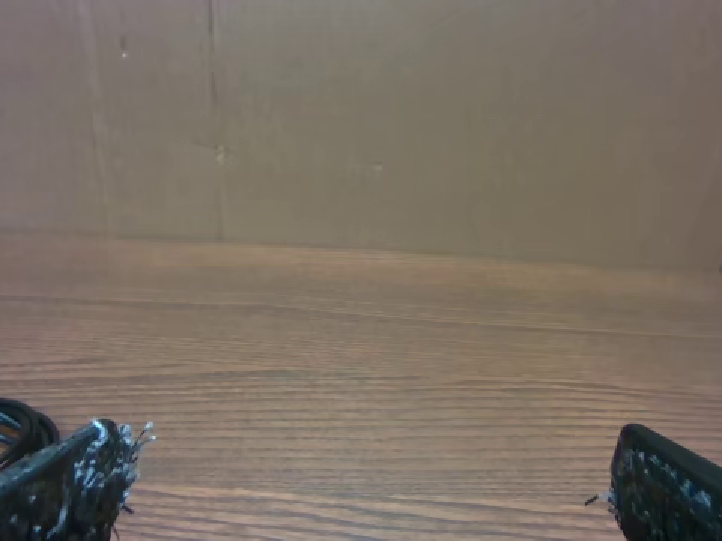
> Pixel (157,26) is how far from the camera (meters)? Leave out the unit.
0.535
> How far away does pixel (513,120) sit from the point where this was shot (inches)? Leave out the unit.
22.3
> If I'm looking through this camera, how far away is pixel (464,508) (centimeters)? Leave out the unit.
29.6
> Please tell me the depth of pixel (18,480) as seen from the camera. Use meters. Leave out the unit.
0.069
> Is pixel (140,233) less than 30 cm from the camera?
no
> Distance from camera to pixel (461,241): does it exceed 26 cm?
yes
